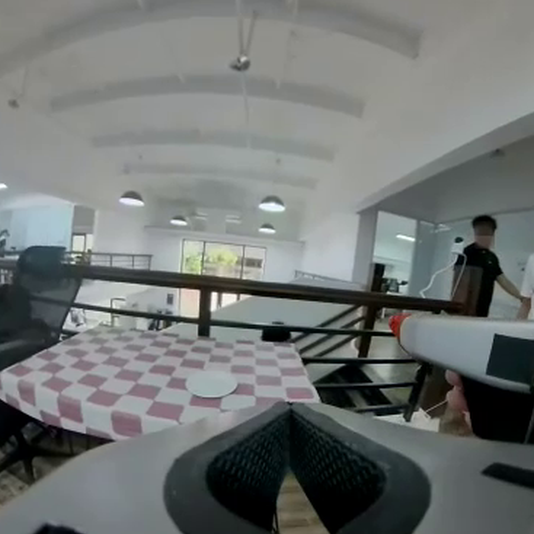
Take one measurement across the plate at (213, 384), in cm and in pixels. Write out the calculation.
Actual size: about 14.9 cm
Edge pixels: (186, 384), (236, 384)
Size in pixels = 236 - 186 = 50 px
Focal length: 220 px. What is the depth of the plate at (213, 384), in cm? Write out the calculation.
Depth = focal length * actual size / size in pixels = 220 * 14.9 / 50 = 65.6 cm
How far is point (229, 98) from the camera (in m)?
2.659
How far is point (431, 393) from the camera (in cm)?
140.7
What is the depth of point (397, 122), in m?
2.012
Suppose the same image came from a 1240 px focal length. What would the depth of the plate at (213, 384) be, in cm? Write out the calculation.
Depth = focal length * actual size / size in pixels = 1240 * 14.9 / 50 = 369.5 cm
